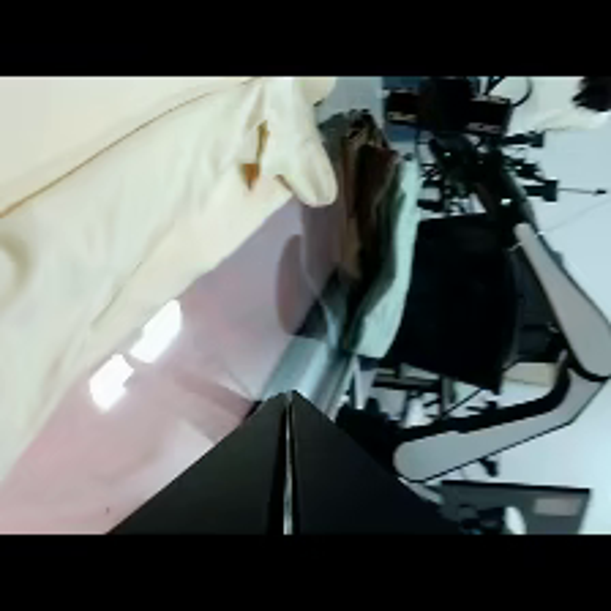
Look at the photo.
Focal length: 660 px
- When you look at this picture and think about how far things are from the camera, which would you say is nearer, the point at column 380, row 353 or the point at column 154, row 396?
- the point at column 154, row 396
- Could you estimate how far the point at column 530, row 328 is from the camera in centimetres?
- ~179.2 cm
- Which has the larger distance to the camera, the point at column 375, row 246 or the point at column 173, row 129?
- the point at column 375, row 246
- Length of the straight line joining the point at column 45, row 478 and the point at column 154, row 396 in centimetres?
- ~11.2 cm
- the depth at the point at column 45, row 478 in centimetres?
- ~34.6 cm
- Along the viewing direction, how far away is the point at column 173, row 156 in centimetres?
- ~41.6 cm
